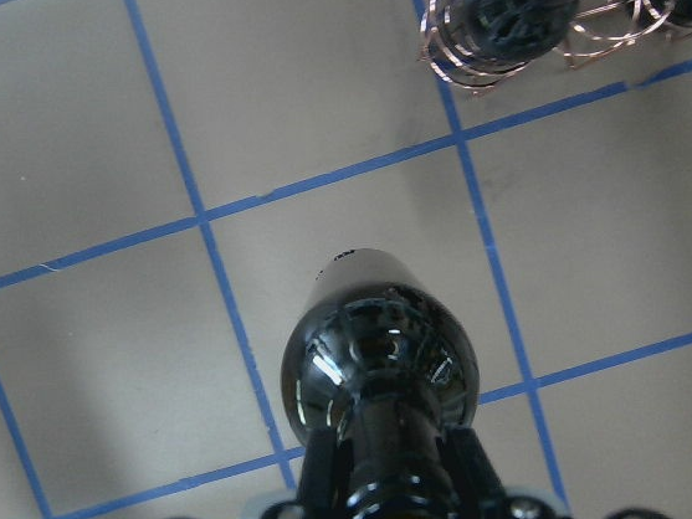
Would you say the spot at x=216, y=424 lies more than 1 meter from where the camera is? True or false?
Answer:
false
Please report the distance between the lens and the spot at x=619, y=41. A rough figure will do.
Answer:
approx. 0.50 meters
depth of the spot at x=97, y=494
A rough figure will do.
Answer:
approx. 0.56 meters
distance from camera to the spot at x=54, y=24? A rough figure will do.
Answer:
approx. 0.51 meters
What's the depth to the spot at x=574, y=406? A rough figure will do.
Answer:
approx. 0.54 meters
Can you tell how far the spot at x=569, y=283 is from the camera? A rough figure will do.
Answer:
approx. 0.53 meters
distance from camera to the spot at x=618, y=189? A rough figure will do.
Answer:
approx. 0.52 meters
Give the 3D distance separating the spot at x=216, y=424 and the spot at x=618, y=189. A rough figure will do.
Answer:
approx. 0.43 meters
